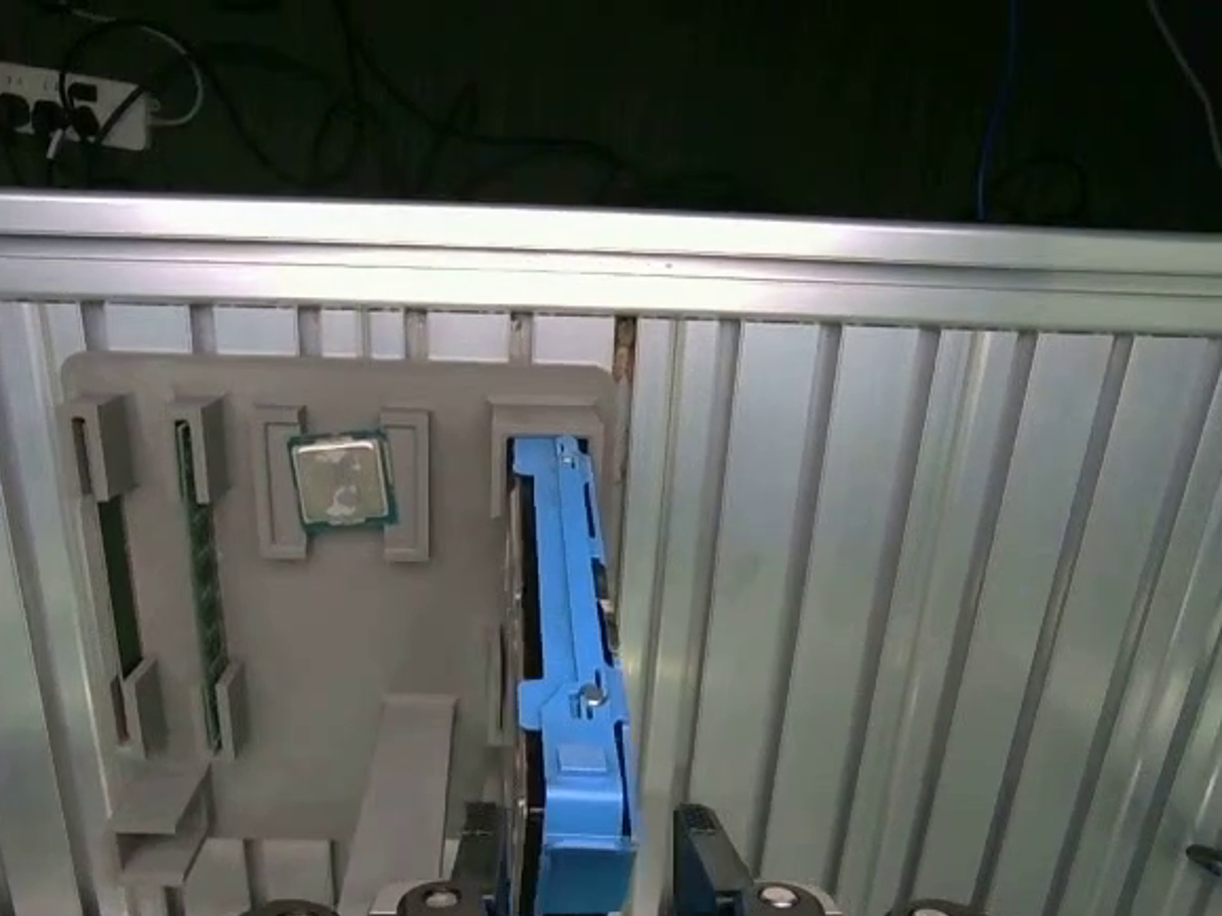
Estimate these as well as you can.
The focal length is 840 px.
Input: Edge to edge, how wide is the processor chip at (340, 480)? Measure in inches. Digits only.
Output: 1.4
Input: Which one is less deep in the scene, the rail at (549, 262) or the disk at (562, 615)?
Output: disk
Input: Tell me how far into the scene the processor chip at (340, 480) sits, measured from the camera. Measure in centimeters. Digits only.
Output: 31.1
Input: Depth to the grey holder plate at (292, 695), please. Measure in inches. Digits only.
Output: 14.0
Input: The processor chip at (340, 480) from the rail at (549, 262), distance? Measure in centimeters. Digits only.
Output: 11.2
